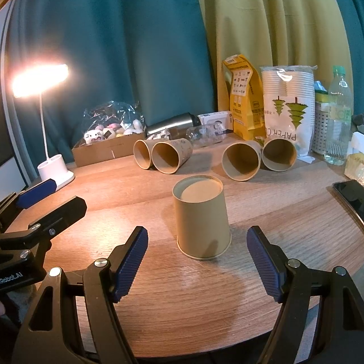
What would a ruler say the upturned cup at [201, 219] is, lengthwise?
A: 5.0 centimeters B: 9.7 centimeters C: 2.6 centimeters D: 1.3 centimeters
B: 9.7 centimeters
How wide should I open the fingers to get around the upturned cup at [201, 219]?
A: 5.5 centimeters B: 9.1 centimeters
A: 5.5 centimeters
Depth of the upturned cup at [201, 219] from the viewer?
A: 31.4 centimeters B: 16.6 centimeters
B: 16.6 centimeters
